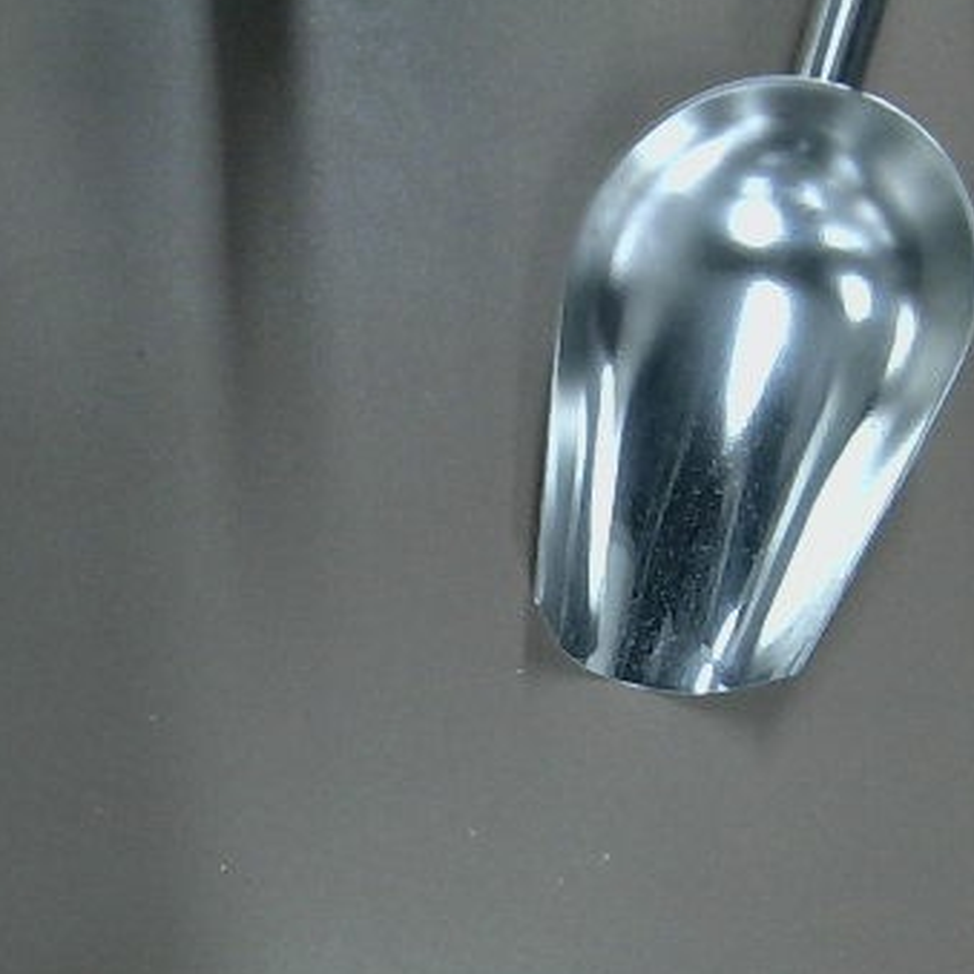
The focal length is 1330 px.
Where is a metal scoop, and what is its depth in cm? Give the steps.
Location: (759, 380)
Opposite edges: (584, 669), (871, 96)
Size in pixels = sqrt((871 - 584)^2 + (669 - 96)^2) = 641 px
Actual size: about 15.0 cm
Distance = focal length * actual size / size in pixels = 1330 * 15.0 / 641 = 31.1 cm
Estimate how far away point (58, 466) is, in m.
0.35
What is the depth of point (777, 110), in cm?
31.2
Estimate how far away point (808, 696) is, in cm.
34.8
